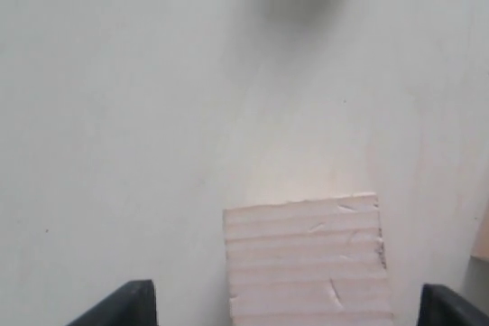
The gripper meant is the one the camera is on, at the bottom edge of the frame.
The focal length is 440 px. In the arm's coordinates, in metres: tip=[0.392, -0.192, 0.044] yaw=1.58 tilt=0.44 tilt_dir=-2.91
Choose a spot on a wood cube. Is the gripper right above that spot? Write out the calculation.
Wood cube: at (305, 261)
Where the gripper would land: (297, 305)
Gap right in the image ≈ 0.002 m
Gap up in the image ≈ 0.013 m
Image right, in the arm's axes = (cos(yaw), sin(yaw)) = (cos(1.58), sin(1.58)) = (-0.009, 1.000)
Image up, in the arm's axes = (-sin(yaw), cos(yaw)) = (-1.000, -0.009)
Move = gap right × image right + gap up × image up = 0.002 × (-0.009, 1.000) + 0.013 × (-1.000, -0.009) = (-0.013, 0.002) m
Goal = tip + move = (0.392, -0.192) + (-0.013, 0.002) = (0.379, -0.190) m
Length of the move = √((-0.013)² + 0.002²) = 0.013 m
Lined up (within 0.02 m)? 0.013 < 0.02, so yes
